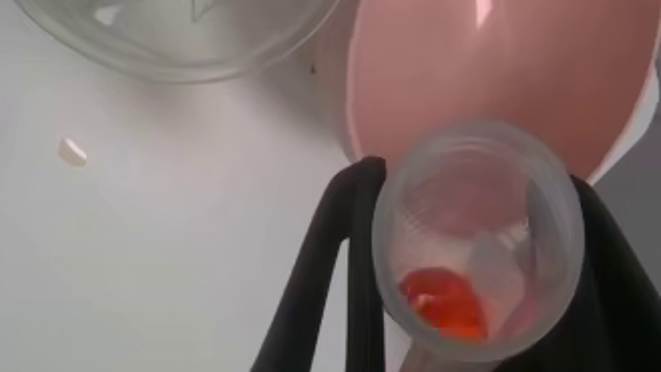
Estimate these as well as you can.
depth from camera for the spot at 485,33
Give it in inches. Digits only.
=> 11.3
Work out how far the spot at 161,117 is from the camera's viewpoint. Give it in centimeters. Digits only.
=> 25.2
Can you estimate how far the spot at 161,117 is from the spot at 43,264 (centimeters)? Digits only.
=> 6.9
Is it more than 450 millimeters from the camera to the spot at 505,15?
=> no
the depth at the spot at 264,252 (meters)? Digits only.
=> 0.298
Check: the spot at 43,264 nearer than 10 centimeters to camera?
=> no
